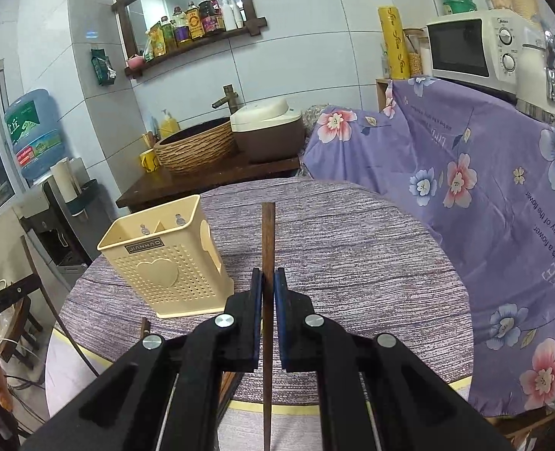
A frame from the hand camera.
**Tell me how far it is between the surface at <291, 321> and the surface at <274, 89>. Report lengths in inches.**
Approx. 46.6 in

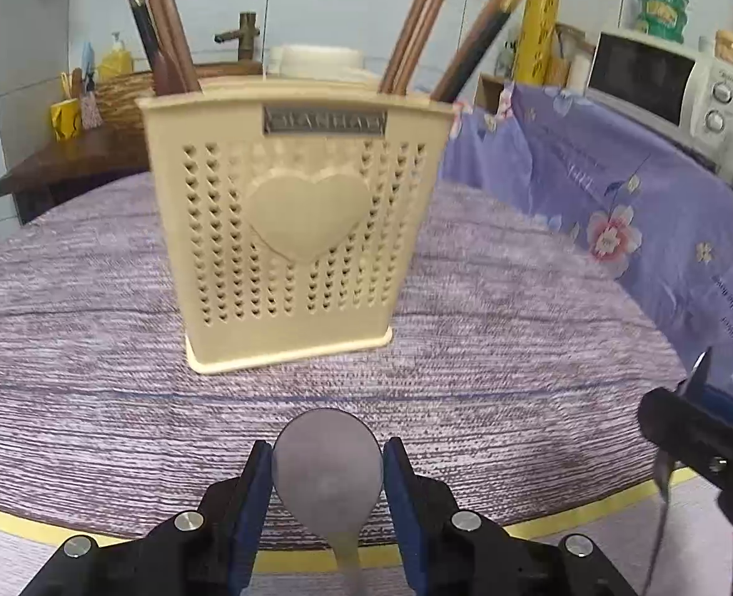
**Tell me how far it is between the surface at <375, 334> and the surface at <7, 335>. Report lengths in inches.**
Approx. 11.2 in

